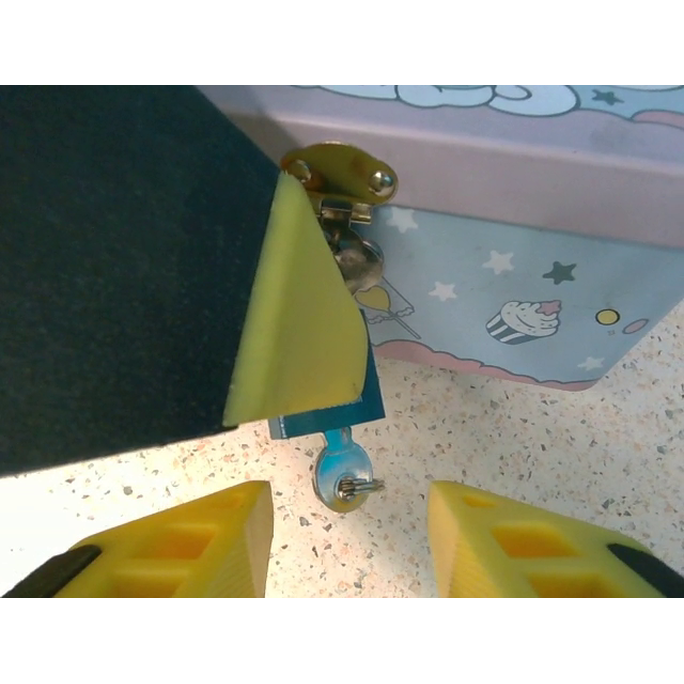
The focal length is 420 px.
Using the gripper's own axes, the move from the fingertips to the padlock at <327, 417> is 0.2 inches left, 1.0 inches up and 0.1 inches back.
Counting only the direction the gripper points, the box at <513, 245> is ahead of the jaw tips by 0.7 inches.
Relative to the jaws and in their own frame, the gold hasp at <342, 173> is 0.1 inches left, 2.6 inches up and 0.7 inches forward.
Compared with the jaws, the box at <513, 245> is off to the right.
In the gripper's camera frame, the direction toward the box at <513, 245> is up.
